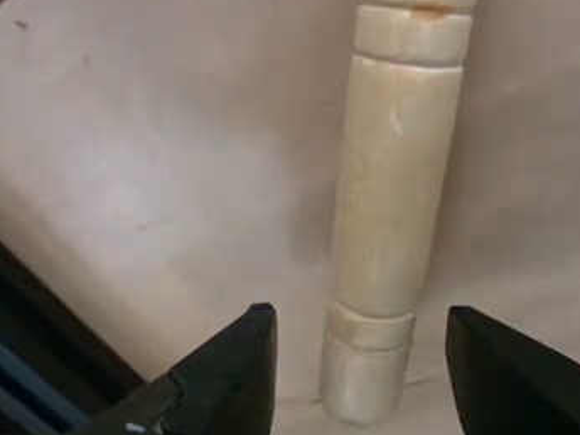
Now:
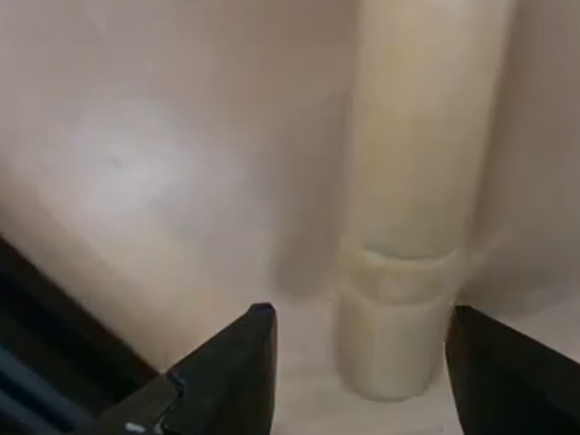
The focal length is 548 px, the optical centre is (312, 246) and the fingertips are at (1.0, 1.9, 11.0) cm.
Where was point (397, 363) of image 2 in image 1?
[371, 395]
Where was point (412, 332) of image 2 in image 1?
[382, 372]
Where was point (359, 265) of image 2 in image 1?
[344, 316]
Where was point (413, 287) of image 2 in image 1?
[388, 334]
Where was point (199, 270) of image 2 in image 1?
[203, 311]
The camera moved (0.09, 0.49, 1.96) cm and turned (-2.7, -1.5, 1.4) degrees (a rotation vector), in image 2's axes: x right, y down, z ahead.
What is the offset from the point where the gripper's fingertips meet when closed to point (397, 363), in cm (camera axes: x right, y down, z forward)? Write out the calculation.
Same point in image 1: (371, 395)
Lens distortion: small
Without the rotation = (371, 395) rotated by (2.7, 1.5, -1.4) degrees = (388, 366)
Disparity in x = 388 − 397 = -9 px, too small to triangulate
Depth by eye ≈ 11.4 cm
Right of the camera = (x − centre x) × depth / focal length = (397 − 312) × 11.4 / 548 = 1.8 cm
Down from the camera = (y − centre y) × depth / focal length = (363 − 246) × 11.4 / 548 = 2.4 cm
Offset = (right, down, depth) − fingertips = (1.8, 2.4, 11.4) − (1.0, 1.9, 11.0) = (0.8, 0.5, 0.4) cm
If I closed now, would that point be between the fingertips? yes
